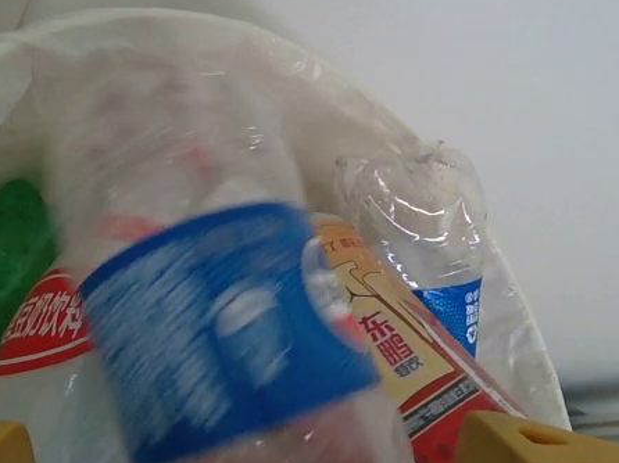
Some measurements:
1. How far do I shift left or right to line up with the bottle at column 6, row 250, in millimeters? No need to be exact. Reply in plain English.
Estimate: 83 mm to the left.
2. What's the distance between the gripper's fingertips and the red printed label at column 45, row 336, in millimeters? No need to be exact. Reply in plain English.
It's 79 mm.
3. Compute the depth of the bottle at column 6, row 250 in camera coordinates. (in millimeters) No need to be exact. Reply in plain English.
192 mm, roughly.
